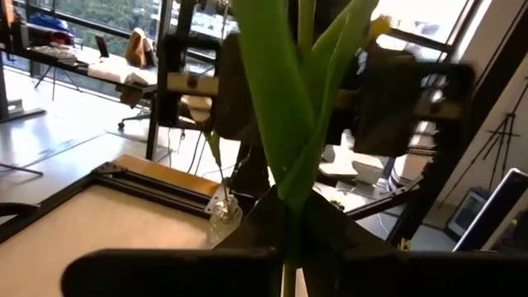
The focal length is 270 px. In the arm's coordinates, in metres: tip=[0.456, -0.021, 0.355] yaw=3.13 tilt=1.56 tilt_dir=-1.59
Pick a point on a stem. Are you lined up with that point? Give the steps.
Stem: pixel (290, 124)
Spot straight below the gripper: (291, 197)
Offset right in the picture ≈ -0.012 m
Offset up in the picture ≈ -0.010 m (measured parallel to the ground, though from here the point appears above the landing spot)
Picture right, in the arm's axes = (cos(yaw), sin(yaw)) = (cos(3.13), sin(3.13)) = (-1.000, 0.012)
Picture up, in the arm's axes = (-sin(yaw), cos(yaw)) = (-0.012, -1.000)
Move = offset right · picture right + offset up · picture up = -0.012 · (-1.000, 0.012) + (-0.010) · (-0.012, -1.000) = (0.012, 0.010) m
Target = tip + move = (0.456, -0.021) + (0.012, 0.010) = (0.468, -0.011) m
Length of the move = √(0.012² + 0.010²) = 0.016 m
Lined up (within 0.02 m)? 0.016 < 0.02, so yes
